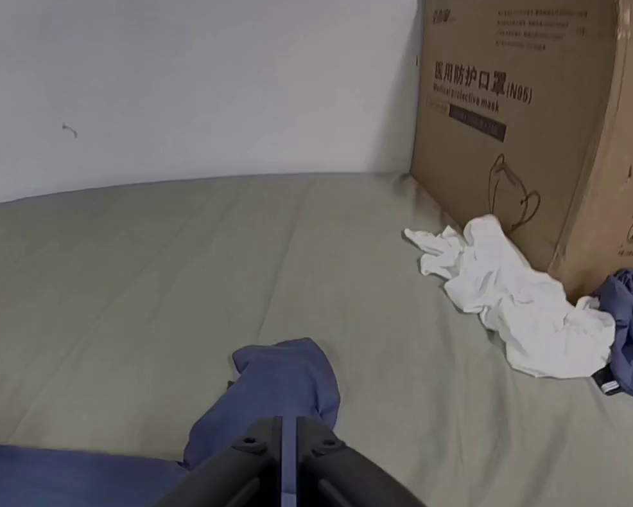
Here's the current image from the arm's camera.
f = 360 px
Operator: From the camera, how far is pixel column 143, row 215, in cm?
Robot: Somewhere near 68.9 cm.
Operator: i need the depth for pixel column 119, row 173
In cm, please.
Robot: The depth is 87.9 cm.
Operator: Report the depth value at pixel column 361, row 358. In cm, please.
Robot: About 38.8 cm.
